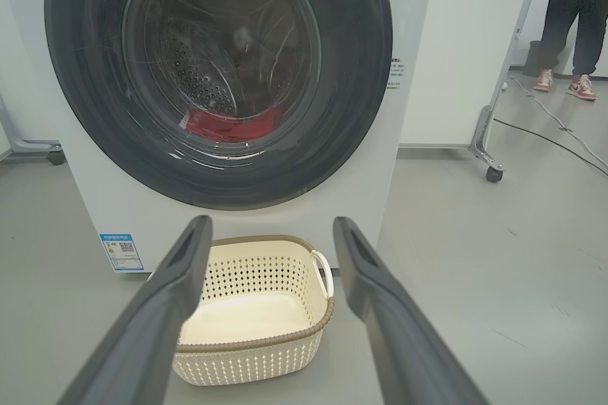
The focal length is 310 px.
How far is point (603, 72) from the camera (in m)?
2.59
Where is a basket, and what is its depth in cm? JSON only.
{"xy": [254, 275], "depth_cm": 63.9}
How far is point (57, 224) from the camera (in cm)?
89.2
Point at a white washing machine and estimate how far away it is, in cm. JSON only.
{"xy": [223, 63], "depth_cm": 51.3}
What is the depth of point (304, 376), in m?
0.52
